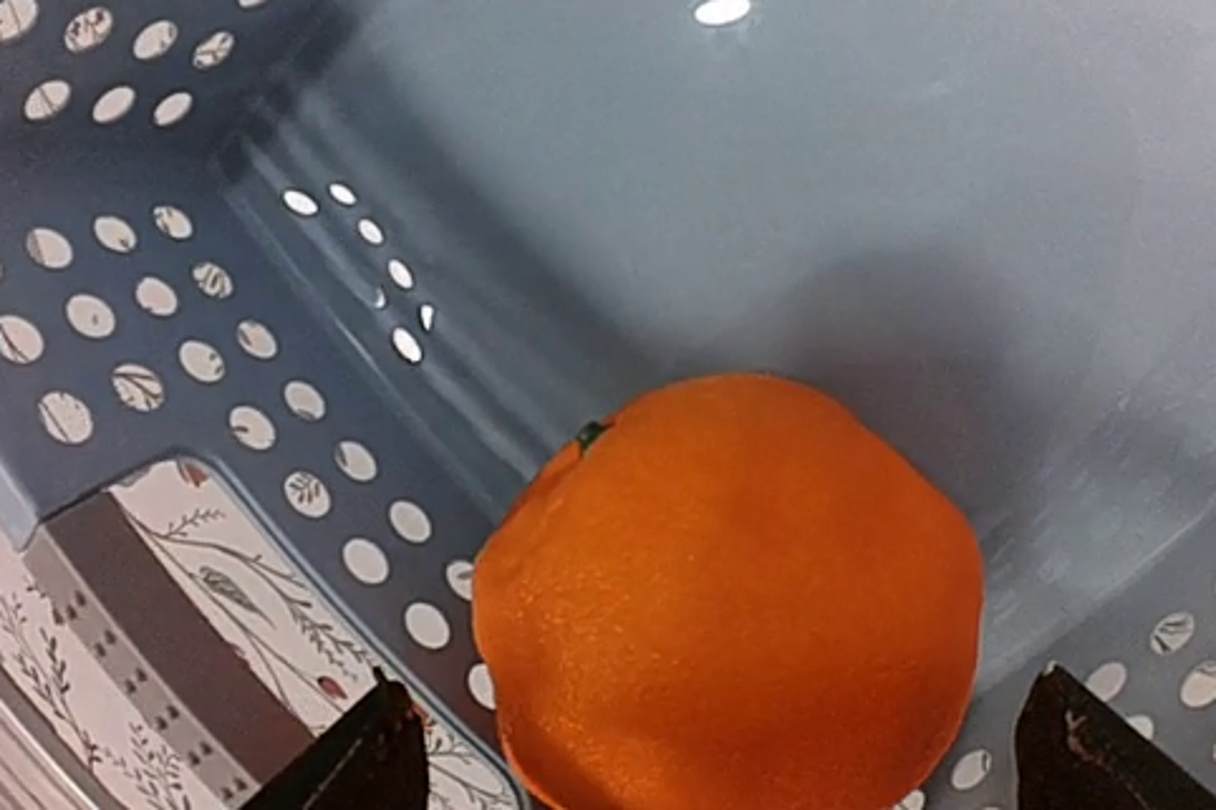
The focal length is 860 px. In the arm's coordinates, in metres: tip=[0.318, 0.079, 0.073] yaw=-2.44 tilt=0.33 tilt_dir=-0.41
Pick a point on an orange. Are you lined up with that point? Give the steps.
Orange: pixel (730, 594)
Where the gripper would land: (718, 724)
Offset right in the image ≈ 0.001 m
Offset up in the image ≈ 0.019 m
Image right, in the arm's axes = (cos(yaw), sin(yaw)) = (cos(-2.44), sin(-2.44)) = (-0.764, -0.645)
Image up, in the arm's axes = (-sin(yaw), cos(yaw)) = (0.645, -0.764)
Move = offset right × image right + offset up × image up = 0.001 × (-0.764, -0.645) + 0.019 × (0.645, -0.764) = (0.011, -0.015) m
Target = tip + move = (0.318, 0.079) + (0.011, -0.015) = (0.329, 0.064) m
Length of the move = √(0.011² + (-0.015)²) = 0.019 m
Lined up (within 0.02 m)? 0.019 < 0.02, so yes
